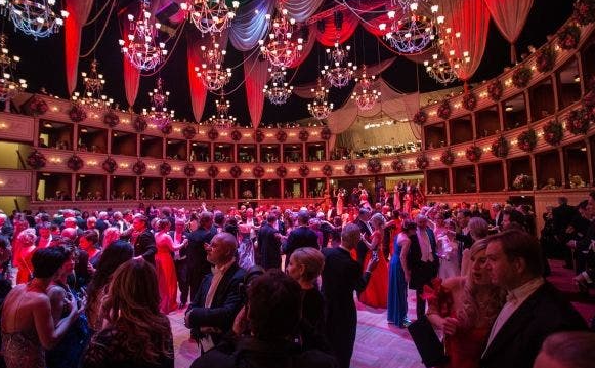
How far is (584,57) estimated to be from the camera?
9464 millimetres

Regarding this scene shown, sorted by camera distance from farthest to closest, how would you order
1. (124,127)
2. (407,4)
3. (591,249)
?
(124,127), (407,4), (591,249)

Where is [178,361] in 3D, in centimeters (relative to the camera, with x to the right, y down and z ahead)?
(-135, 201, 381)

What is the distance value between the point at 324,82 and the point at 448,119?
261 inches

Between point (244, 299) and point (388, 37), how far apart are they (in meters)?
8.80

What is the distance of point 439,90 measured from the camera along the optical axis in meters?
19.1

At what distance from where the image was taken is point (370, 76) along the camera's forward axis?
16769 millimetres

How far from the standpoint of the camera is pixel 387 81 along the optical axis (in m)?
18.7

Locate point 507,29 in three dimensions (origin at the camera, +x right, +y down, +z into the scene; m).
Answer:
(6.59, -4.87, 10.71)

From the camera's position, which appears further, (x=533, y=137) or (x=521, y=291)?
(x=533, y=137)

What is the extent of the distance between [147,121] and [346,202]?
39.9ft

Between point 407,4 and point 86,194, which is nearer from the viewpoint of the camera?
point 407,4

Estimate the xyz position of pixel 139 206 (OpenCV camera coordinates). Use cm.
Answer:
(-796, 113, 1666)

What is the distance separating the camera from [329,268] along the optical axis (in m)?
2.93

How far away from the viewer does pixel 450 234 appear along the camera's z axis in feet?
16.7

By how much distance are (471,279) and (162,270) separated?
4757 mm

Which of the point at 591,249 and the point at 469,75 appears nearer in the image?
the point at 591,249

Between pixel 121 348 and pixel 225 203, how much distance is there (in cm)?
2059

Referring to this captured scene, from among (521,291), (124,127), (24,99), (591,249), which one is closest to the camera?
(521,291)

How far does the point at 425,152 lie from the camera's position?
60.1 ft

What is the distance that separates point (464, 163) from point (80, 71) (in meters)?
19.0

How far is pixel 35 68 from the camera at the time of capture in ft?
47.4

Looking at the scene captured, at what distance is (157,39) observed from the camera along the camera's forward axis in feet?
57.3
